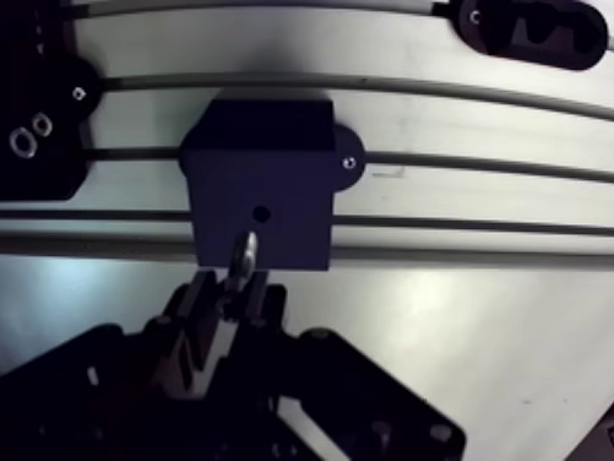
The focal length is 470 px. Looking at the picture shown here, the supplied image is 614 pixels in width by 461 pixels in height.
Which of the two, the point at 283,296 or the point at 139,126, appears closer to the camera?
the point at 283,296

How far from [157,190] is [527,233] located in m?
0.276

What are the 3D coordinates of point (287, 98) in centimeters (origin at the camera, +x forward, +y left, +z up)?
(27.6, 1.2, 7.9)

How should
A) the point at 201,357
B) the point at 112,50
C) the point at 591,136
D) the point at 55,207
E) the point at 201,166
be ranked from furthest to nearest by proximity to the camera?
the point at 55,207 > the point at 591,136 > the point at 112,50 > the point at 201,166 > the point at 201,357

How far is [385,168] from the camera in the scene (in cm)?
30.4

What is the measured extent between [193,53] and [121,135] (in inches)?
2.98

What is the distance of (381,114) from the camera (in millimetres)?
282

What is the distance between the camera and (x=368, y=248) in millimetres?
345

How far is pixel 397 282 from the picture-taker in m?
0.350

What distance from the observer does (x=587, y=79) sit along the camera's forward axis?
258 millimetres

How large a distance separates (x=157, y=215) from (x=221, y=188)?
0.398 feet

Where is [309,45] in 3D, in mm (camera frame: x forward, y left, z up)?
(257, -1, 107)

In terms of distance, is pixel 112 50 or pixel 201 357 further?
pixel 112 50

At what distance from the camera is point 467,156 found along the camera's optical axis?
297mm

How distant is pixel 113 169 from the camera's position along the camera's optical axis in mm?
306

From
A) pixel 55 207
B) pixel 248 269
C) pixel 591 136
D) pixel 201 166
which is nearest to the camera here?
pixel 248 269

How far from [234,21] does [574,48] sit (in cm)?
19.1

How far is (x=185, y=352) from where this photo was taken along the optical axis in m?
0.134

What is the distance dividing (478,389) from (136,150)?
0.383 m

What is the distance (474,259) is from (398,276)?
0.061m

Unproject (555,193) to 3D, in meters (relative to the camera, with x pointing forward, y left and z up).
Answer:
(0.311, -0.183, 0.029)

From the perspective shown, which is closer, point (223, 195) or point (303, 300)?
point (223, 195)

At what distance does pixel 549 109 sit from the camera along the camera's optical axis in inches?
10.82
